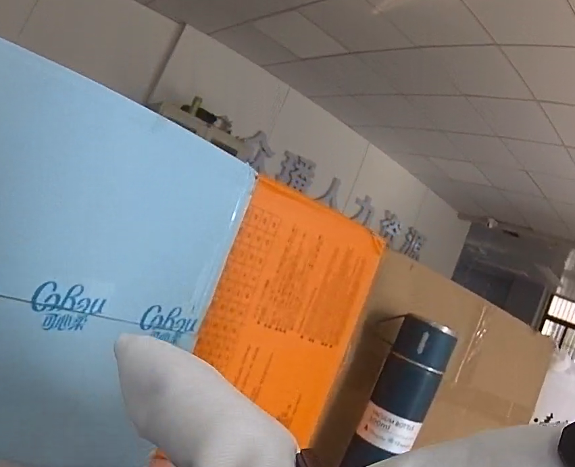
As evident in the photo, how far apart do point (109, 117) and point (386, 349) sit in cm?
39.7

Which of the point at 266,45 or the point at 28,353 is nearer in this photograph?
the point at 28,353

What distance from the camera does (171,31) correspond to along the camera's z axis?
3.911 meters

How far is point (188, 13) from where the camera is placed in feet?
12.286

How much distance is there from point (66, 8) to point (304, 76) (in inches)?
80.85

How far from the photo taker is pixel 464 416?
0.637m

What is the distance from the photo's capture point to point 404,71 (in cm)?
350.4

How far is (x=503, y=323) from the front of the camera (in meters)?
0.657

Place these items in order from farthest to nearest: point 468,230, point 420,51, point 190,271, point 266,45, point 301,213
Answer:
point 468,230 → point 266,45 → point 420,51 → point 301,213 → point 190,271

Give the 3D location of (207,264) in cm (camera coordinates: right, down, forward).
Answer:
(-6.0, 2.3, 37.9)

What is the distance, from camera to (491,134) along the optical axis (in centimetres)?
380.2

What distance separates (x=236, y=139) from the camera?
406.9 cm

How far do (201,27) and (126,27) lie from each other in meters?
0.614

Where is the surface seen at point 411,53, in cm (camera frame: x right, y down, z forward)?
(82.6, -123.9, 320.0)

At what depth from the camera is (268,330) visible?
18.91 inches

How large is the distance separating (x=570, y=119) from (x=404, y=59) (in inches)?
46.92

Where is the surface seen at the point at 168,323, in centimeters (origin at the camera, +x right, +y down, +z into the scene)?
(-8.8, 6.5, 36.0)

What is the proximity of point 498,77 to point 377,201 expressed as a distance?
102.42 inches

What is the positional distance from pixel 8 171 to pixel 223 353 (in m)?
0.274

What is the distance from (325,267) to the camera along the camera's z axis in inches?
19.88

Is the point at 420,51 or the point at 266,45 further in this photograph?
the point at 266,45

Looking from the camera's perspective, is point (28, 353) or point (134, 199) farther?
point (134, 199)

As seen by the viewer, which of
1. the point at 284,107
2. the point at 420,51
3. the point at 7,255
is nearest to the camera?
the point at 7,255
